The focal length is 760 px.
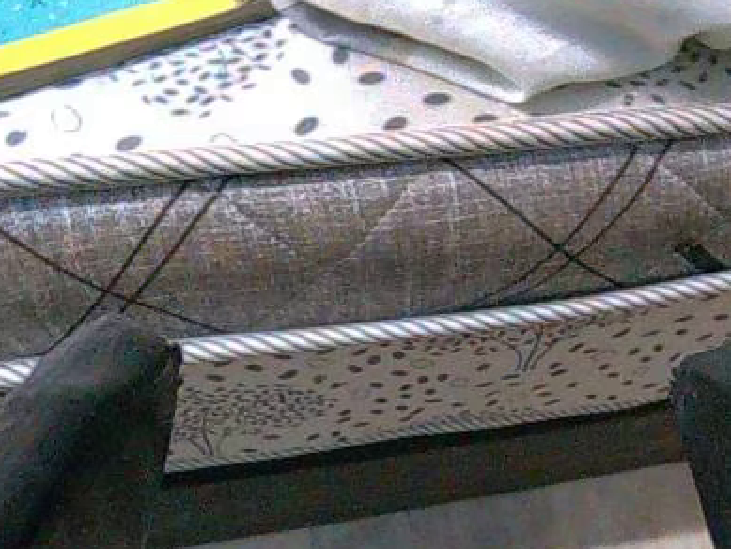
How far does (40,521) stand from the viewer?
2.43 inches

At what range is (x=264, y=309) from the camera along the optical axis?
25.5 cm

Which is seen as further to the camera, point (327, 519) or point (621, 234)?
point (327, 519)

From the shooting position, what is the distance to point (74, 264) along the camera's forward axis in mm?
228

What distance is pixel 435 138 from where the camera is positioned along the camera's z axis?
0.231m

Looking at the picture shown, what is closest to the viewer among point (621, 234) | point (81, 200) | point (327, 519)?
point (81, 200)

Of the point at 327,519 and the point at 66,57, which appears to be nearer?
the point at 66,57

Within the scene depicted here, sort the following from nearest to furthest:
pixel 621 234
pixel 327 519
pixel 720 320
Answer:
pixel 621 234, pixel 720 320, pixel 327 519

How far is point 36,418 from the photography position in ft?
0.225

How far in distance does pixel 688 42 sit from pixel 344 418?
208 millimetres

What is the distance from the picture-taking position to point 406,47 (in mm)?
246

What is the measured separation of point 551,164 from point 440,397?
143mm

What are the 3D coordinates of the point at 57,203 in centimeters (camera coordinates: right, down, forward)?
(-8.8, -2.0, 22.0)

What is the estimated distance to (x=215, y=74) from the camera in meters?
0.242

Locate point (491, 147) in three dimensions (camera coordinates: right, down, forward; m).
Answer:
(0.038, -0.038, 0.234)

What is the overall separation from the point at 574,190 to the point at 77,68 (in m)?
0.159

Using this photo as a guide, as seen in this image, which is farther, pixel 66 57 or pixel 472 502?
pixel 472 502

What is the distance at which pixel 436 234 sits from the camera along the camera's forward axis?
0.803 feet

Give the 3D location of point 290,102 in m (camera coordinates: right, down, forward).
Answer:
(-0.023, -0.052, 0.240)

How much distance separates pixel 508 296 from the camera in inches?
10.60

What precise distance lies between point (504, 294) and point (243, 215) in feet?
0.315

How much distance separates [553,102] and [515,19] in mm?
30

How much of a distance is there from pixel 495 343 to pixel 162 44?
0.163m
